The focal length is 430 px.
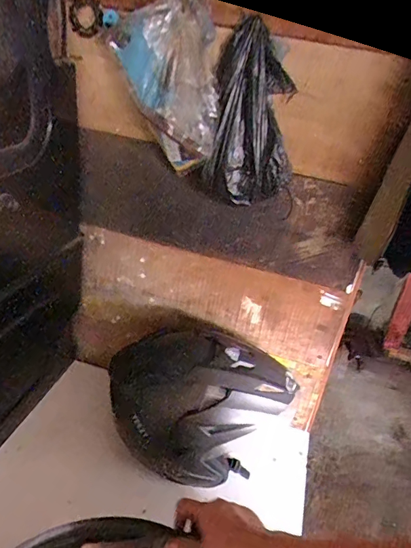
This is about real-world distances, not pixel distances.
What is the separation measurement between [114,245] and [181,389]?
31.6cm

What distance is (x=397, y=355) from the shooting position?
2123mm

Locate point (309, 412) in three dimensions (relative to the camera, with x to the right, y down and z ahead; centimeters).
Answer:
(21.8, 28.9, 89.8)

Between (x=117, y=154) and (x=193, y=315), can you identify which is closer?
(x=117, y=154)

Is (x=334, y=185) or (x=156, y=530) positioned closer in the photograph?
(x=156, y=530)

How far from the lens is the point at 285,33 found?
0.60 meters

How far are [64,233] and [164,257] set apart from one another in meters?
0.21

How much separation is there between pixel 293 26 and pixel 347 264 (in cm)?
38.7

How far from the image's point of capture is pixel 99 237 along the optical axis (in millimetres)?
850

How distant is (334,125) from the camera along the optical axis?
0.59m

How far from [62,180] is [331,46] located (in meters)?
0.54

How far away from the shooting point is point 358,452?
5.700 feet

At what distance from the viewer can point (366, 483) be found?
1.62 meters

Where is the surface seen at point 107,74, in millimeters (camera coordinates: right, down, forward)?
(-158, -321, 692)

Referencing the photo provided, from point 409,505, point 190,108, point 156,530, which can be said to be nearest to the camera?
point 156,530

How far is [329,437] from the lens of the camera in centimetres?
177.8

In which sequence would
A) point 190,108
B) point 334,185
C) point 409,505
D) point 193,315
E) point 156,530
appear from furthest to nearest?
1. point 409,505
2. point 193,315
3. point 334,185
4. point 190,108
5. point 156,530

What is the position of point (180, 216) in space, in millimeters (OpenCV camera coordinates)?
(-46, -105, 782)

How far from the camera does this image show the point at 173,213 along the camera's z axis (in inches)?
30.90

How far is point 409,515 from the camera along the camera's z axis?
1.53 metres

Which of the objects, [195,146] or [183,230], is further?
[183,230]

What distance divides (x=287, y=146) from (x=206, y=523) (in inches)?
23.34

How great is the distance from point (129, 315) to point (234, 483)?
0.40 m
